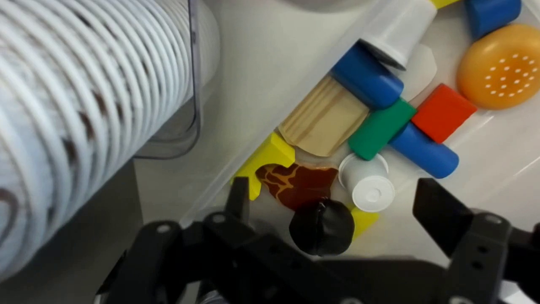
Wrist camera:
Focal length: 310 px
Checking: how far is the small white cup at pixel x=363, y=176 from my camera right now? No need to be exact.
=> 277 mm
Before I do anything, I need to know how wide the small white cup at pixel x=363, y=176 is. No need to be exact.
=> 38 mm
